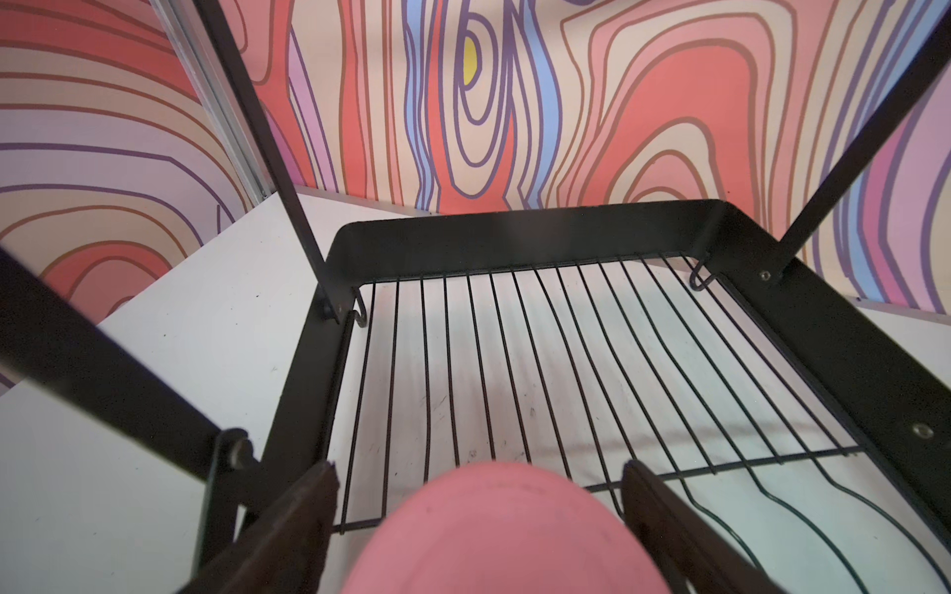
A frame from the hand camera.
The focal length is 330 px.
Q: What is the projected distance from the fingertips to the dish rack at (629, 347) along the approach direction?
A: 11.4 cm
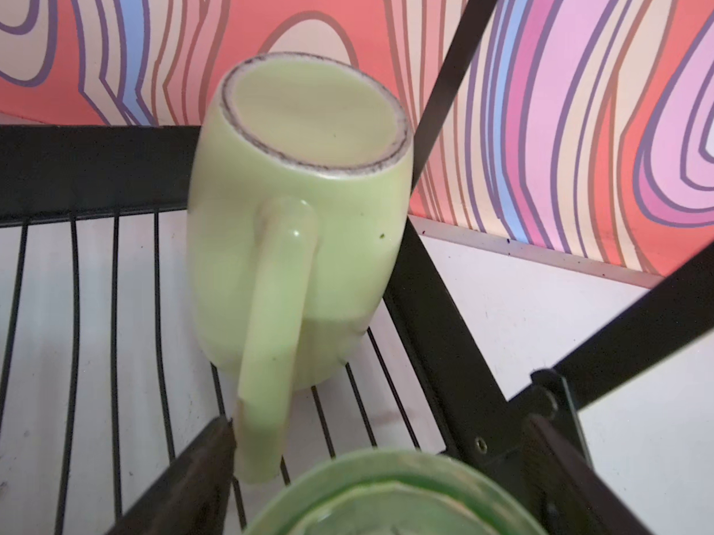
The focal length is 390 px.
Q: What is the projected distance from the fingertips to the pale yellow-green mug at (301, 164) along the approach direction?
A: 3.1 cm
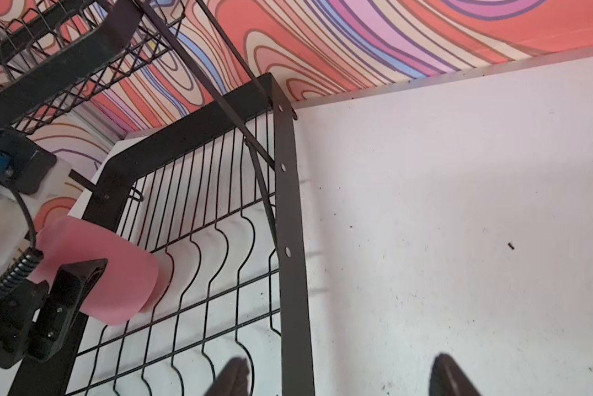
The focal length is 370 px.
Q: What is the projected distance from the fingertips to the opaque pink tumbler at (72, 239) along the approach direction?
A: 23.1 cm
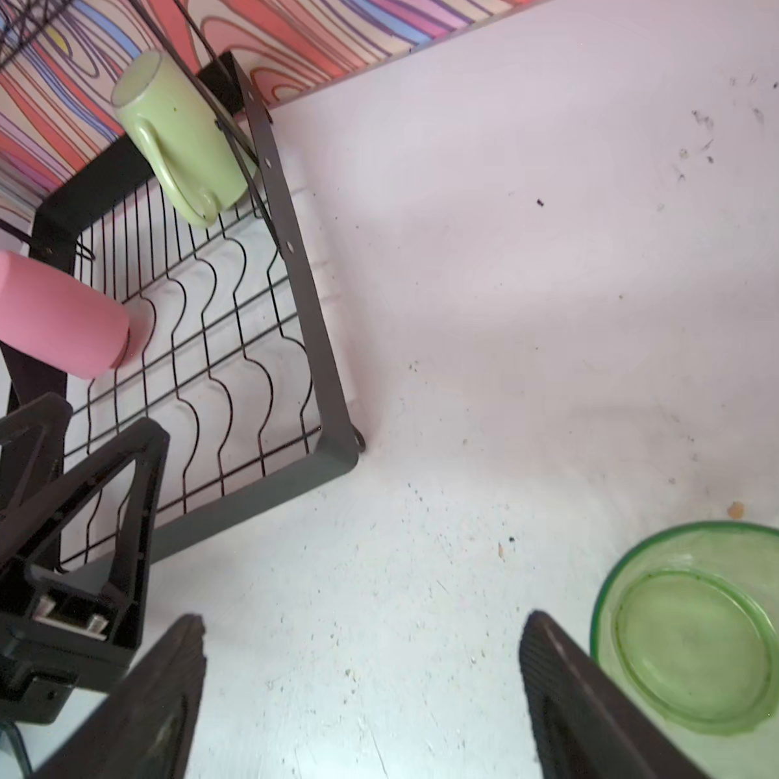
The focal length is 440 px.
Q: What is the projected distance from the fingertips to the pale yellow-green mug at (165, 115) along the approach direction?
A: 34.0 cm
